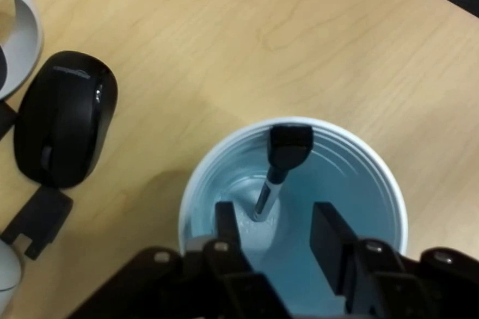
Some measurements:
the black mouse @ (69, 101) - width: 5.9 centimeters
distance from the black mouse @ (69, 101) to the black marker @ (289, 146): 16.2 centimeters
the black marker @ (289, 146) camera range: 17.1 centimeters
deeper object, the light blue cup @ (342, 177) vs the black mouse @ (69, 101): the black mouse
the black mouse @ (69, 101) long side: 9.4 centimeters
